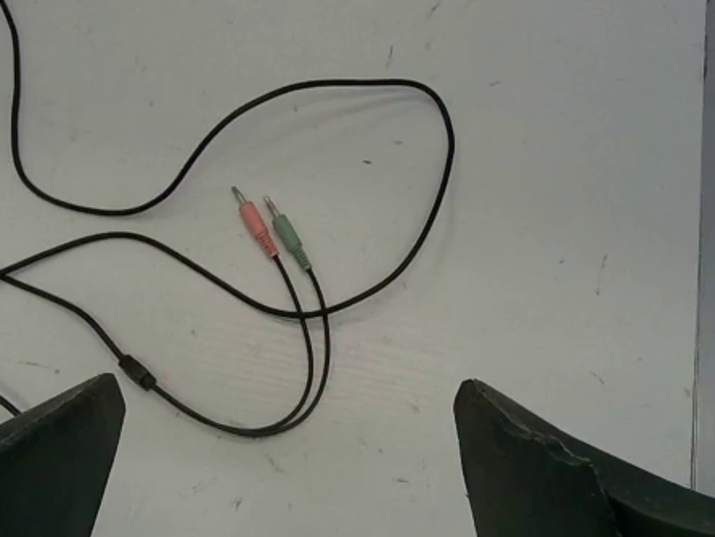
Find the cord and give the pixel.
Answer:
(132, 367)

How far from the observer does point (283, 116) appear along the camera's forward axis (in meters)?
0.363

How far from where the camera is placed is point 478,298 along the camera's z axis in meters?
0.343

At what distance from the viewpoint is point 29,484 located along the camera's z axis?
0.096 m

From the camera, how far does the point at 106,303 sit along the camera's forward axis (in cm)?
32.3

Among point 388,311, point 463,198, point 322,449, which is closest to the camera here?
point 322,449

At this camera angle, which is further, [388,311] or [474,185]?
[474,185]

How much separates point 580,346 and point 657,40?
19.6cm

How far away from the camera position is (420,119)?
0.370 m

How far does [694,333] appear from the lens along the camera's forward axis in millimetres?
349

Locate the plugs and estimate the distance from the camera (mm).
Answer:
[285,235], 337 mm

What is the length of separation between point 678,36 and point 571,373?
22.0 cm

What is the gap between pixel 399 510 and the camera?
0.307 metres

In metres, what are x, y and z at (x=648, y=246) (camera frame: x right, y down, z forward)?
(0.161, -0.011, 0.361)

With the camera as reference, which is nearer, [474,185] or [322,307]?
[322,307]

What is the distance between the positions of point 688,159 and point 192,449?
320mm

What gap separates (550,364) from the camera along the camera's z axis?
0.336m

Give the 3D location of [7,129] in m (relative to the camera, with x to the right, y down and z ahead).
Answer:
(-0.196, -0.078, 0.346)

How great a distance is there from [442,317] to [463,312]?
12mm
